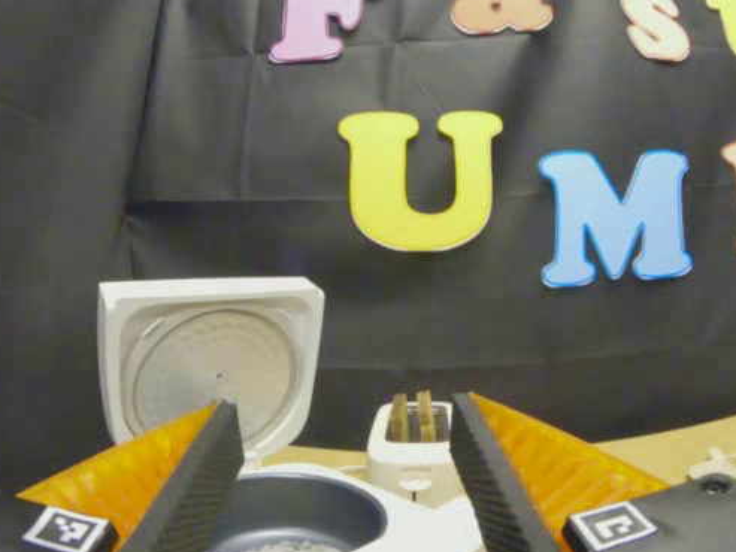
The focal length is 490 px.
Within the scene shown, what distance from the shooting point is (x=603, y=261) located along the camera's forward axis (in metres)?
0.976

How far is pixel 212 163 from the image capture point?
1.088m

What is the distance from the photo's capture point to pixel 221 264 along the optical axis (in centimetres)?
108.0

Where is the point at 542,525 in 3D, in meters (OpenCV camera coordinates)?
(0.038, 0.064, 0.086)

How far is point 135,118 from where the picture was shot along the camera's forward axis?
1089 mm

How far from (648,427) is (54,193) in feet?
4.939

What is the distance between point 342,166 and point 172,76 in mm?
579

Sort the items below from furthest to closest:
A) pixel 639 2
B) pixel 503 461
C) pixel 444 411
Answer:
pixel 639 2, pixel 444 411, pixel 503 461

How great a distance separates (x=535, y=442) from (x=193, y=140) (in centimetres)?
117.0

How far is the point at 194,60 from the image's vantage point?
110.4 cm

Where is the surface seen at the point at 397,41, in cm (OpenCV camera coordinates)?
(8.0, -64.1, 102.4)

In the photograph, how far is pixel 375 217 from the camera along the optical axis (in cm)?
102.8

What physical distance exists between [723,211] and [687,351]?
39.0 cm

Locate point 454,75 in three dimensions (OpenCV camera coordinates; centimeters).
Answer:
(21.0, -52.4, 100.8)

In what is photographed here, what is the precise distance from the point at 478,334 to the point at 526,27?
84.0cm

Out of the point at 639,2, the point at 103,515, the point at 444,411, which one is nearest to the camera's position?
the point at 103,515

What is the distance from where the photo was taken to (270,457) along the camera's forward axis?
3.146ft

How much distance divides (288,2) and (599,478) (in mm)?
1341

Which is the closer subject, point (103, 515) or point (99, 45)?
point (103, 515)

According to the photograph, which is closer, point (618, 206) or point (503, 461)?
point (503, 461)

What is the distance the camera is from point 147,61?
1.102 meters

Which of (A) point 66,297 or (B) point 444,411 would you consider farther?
(A) point 66,297

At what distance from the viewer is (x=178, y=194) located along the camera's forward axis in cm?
109.6
